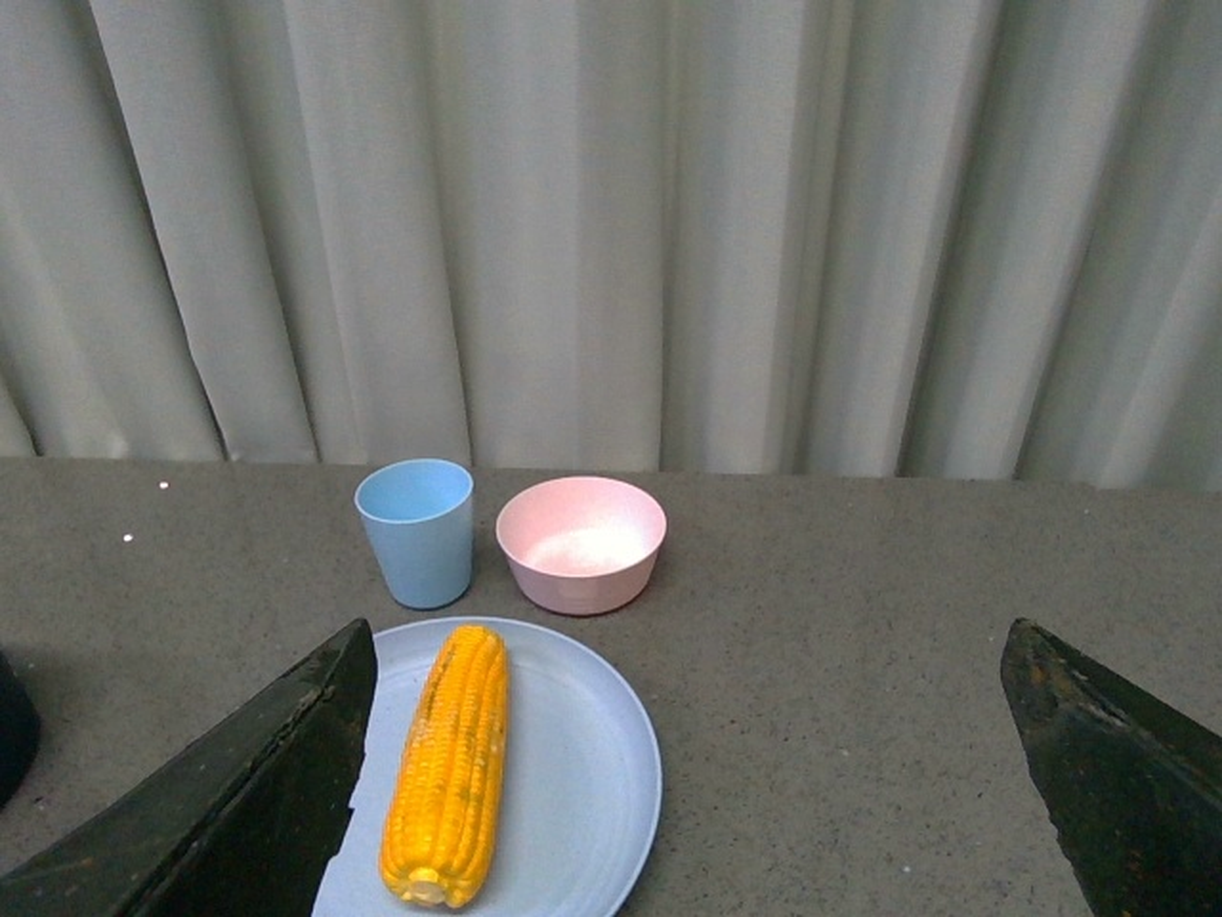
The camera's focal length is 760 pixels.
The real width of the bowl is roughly 4 in.
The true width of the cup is 3 in.
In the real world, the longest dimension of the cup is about 4 in.
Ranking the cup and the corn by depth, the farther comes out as the cup.
